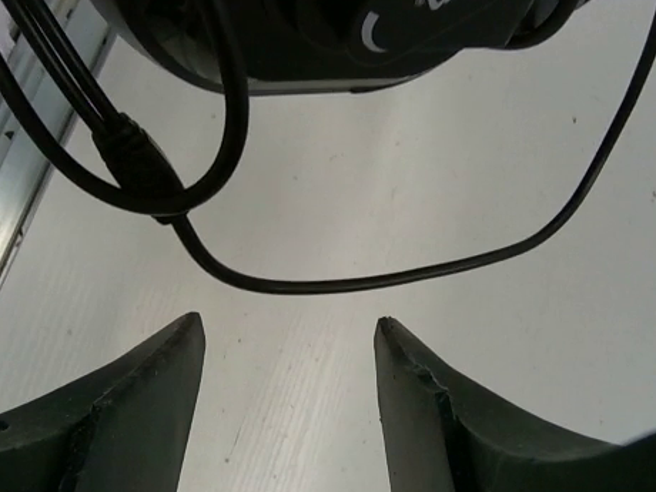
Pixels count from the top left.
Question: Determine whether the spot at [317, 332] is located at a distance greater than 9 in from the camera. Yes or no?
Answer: yes

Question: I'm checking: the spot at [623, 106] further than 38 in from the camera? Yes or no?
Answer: no

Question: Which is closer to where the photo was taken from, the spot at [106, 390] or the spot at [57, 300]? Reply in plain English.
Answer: Looks like the spot at [106, 390].

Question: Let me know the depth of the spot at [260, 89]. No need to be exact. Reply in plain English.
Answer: About 4 in from the camera.

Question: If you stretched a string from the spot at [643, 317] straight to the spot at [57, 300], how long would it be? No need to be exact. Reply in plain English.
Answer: The distance is about 20 in.

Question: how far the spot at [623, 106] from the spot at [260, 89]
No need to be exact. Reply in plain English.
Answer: 21 in

